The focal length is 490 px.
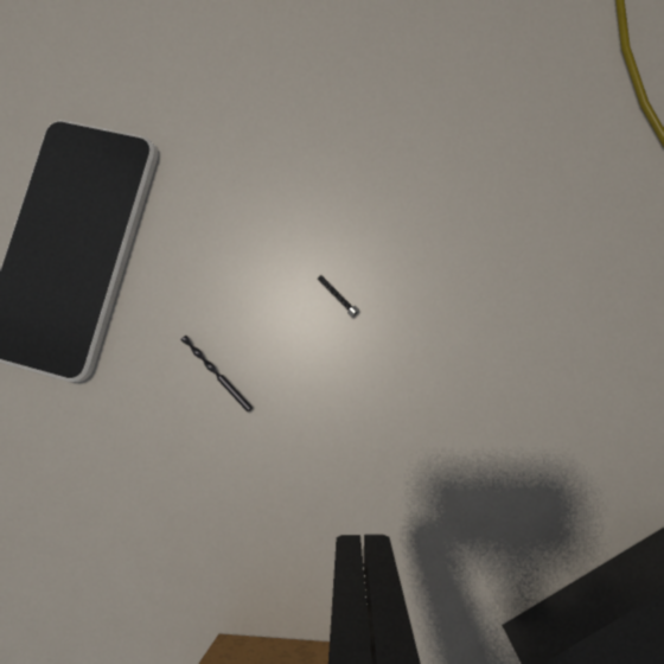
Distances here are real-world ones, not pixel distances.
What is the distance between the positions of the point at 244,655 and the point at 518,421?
7.14 inches

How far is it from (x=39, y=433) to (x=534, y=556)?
282mm

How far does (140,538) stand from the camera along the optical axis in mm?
275

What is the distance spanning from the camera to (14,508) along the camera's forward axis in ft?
0.94

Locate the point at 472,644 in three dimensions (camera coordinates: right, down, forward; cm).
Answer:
(7.1, 15.9, 25.1)

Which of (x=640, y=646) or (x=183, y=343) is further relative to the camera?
(x=183, y=343)

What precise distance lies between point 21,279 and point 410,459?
0.815ft

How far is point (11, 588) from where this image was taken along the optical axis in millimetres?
280

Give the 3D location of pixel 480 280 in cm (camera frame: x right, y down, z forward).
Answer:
(8.2, -2.8, 27.3)

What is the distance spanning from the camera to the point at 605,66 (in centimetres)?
28.0

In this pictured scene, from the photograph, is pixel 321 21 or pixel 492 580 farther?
pixel 321 21

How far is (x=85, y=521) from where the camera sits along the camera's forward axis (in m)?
0.28

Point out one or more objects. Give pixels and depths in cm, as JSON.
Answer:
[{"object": "phone", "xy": [71, 247], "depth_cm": 29.2}, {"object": "bolt", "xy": [338, 297], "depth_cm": 27.5}]

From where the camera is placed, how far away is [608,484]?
0.832ft

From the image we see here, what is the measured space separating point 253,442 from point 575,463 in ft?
0.56

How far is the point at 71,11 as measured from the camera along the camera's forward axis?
32.1 cm

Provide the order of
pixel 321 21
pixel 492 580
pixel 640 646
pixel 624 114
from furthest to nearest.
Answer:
pixel 321 21 → pixel 624 114 → pixel 492 580 → pixel 640 646

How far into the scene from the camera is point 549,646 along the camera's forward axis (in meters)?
0.21
